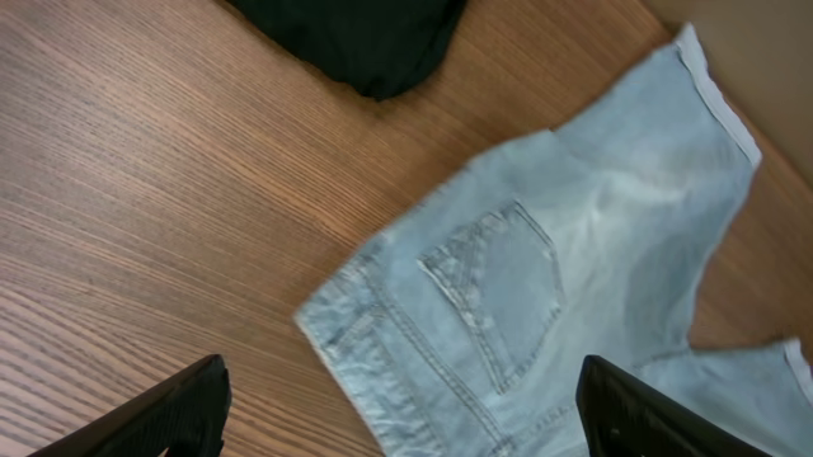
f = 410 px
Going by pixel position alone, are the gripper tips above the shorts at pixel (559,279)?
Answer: nope
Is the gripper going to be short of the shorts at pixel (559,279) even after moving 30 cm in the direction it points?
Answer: nope
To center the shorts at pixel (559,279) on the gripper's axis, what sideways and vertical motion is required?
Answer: right by 14.1 cm, down by 13.8 cm
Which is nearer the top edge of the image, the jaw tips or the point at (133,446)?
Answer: the jaw tips
